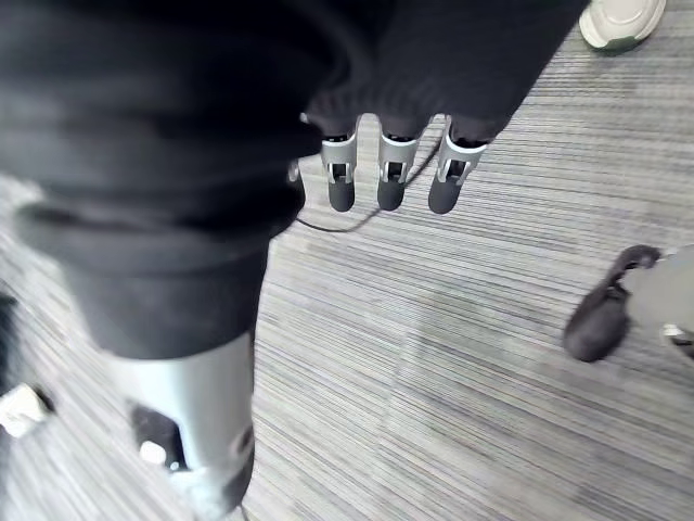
Operator: How far apart, point to point, are pixel 131,309 and the shoe near 618,22? (in cm) Number only.
Robot: 75.4
Operator: Camera-to-shoe near 618,22 range? (in cm) Number only.
Robot: 49.6
Operator: Which is at a greater distance from the camera, pixel 131,309 or pixel 583,189?
Robot: pixel 583,189
Operator: Please tell me the depth of pixel 662,90 as seen from the camera. (in cm) Number only.
Robot: 47.1
Operator: need distance pixel 662,90 to pixel 50,379
(in cm) Number only.
Robot: 179.7
